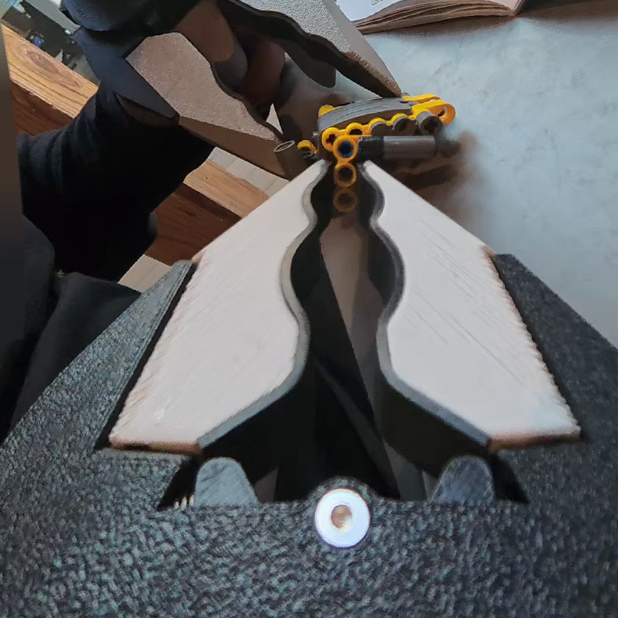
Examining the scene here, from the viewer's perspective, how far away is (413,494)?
133mm

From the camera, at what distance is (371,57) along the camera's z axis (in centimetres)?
16.7

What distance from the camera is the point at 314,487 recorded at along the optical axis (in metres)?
0.171

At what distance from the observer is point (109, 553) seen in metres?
0.057

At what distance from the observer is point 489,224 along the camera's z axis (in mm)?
140

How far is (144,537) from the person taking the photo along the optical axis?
0.057 m

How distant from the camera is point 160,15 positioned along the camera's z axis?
195 millimetres
